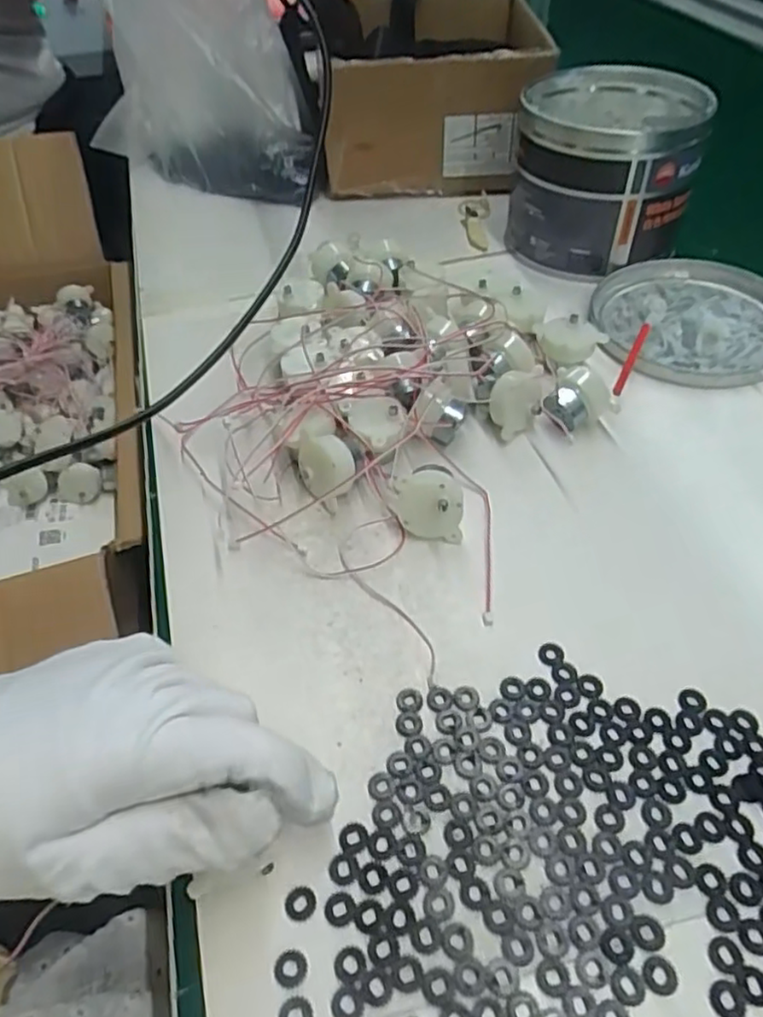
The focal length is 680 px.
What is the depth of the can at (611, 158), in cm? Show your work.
Edge pixels: (599, 64), (599, 278)
True span ≈ 15.7 cm
Apparent span = 278 - 64 = 214 px
Distance = focal length × true span / apparent span = 680 × 15.7 / 214 = 49.9 cm
